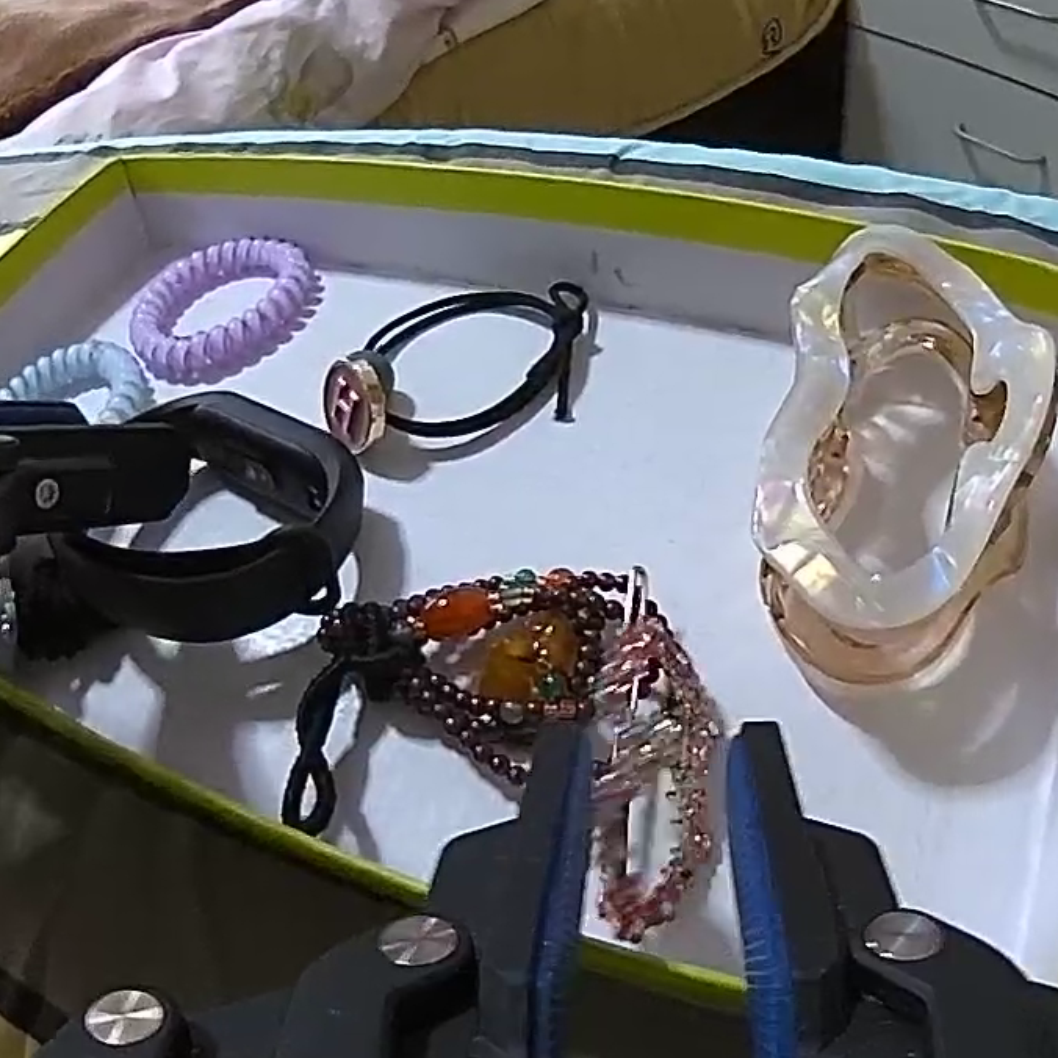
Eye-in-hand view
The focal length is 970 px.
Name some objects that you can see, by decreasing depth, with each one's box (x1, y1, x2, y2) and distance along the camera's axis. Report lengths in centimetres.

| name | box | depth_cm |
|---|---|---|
| purple spiral hair tie | [128, 238, 319, 385] | 21.6 |
| black hair tie | [322, 280, 590, 455] | 19.0 |
| brown beaded bracelet | [282, 570, 631, 833] | 15.3 |

